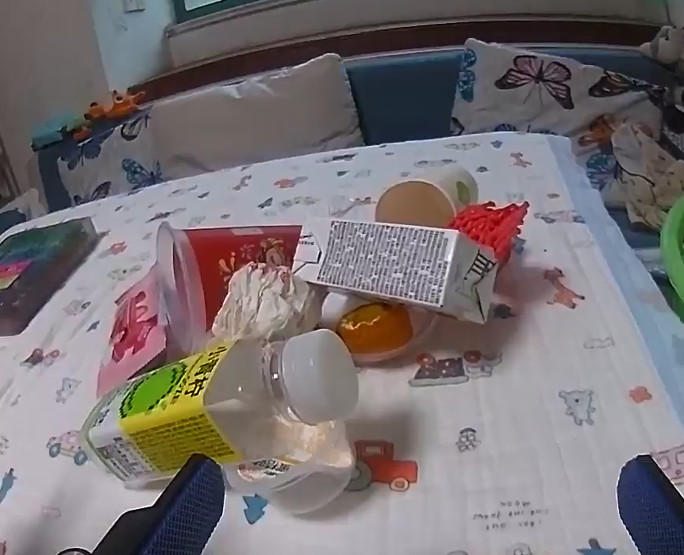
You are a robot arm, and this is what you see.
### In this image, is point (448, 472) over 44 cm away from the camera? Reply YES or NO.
NO.

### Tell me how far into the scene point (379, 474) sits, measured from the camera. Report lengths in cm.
Close to 23.7 cm.

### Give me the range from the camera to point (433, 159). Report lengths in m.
The depth is 0.617 m.

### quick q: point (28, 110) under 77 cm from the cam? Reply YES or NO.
NO.

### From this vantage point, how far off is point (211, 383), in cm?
Roughly 21.1 cm from the viewpoint.

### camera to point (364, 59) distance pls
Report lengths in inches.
About 53.8 in from the camera.

